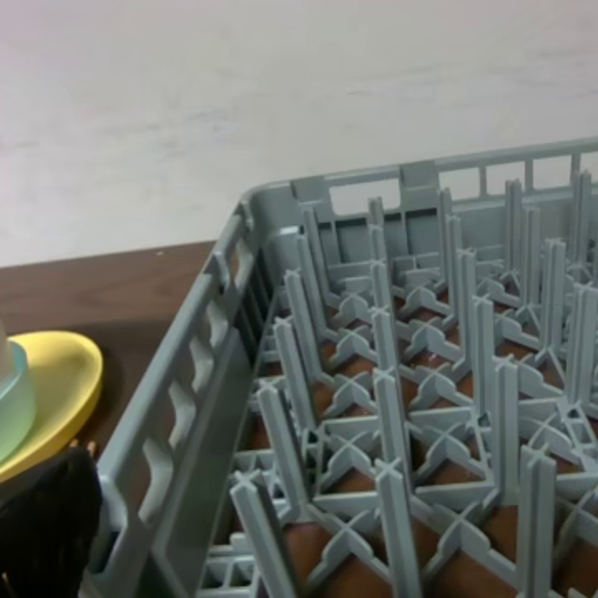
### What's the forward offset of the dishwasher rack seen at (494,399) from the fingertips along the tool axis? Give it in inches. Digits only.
5.4

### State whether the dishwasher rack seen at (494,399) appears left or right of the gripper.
right

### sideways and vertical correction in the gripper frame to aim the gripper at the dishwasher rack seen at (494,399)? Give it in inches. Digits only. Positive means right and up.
2.5, -3.0

